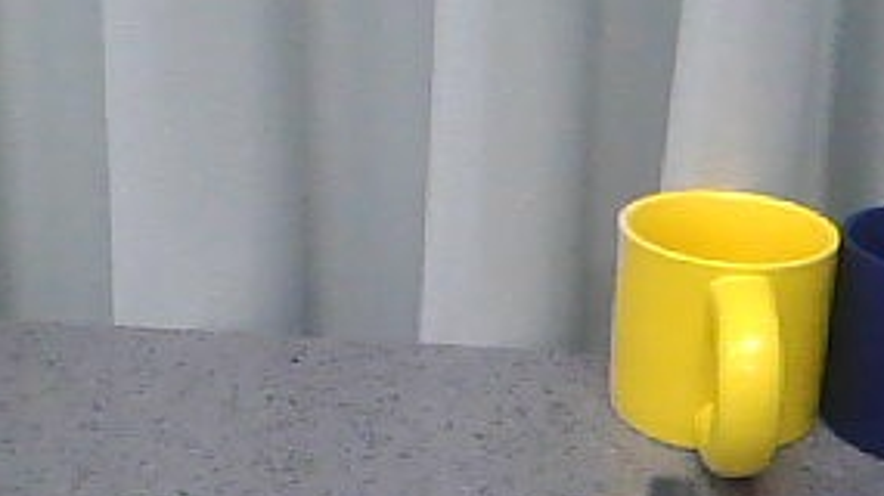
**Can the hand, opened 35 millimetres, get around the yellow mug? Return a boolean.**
False

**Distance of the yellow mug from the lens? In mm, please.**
Roughly 571 millimetres.

